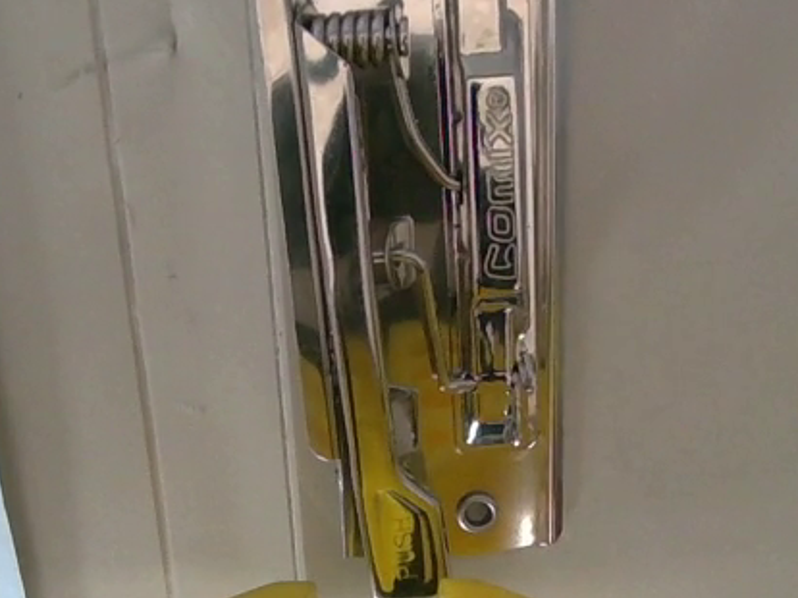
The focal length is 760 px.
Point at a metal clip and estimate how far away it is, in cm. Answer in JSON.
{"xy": [423, 228], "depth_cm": 9.2}
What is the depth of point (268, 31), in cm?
8.9
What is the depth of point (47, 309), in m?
0.10
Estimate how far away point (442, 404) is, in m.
0.10
